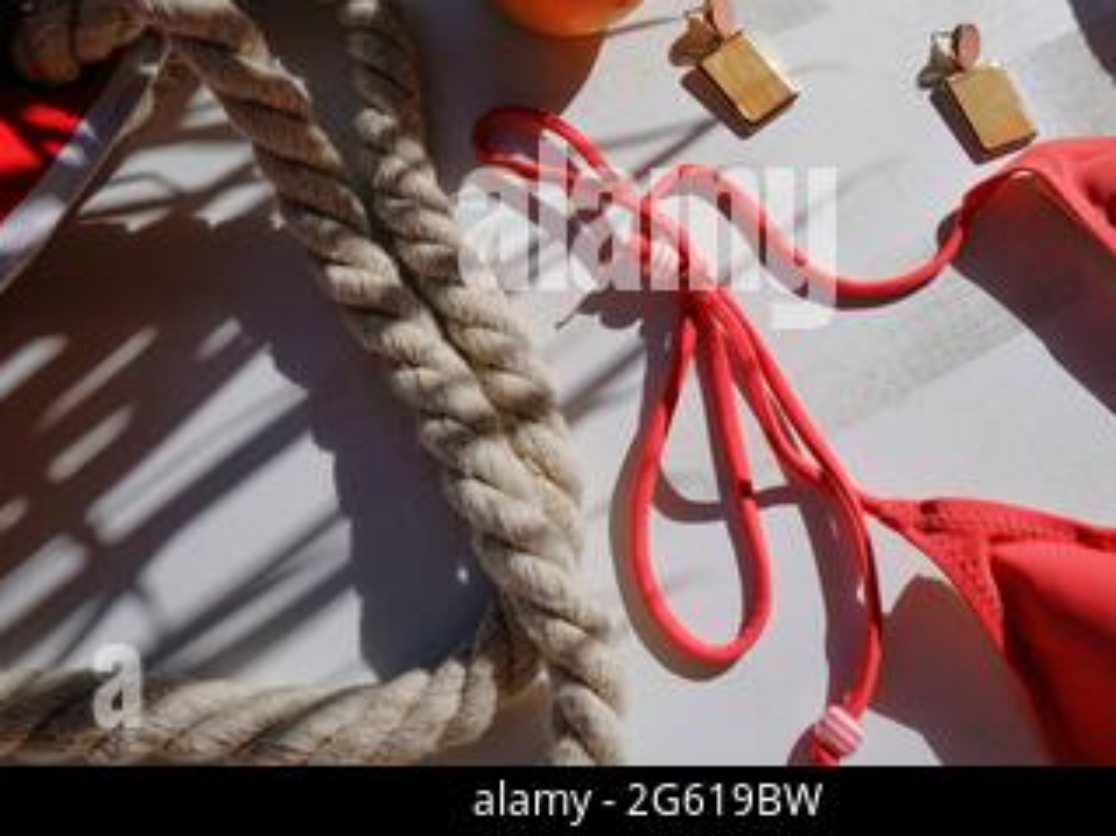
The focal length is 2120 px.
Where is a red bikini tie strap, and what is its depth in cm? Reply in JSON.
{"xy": [725, 383], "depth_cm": 70.4}
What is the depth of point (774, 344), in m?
0.72
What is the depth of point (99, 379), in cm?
68.9
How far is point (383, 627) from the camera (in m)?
0.67
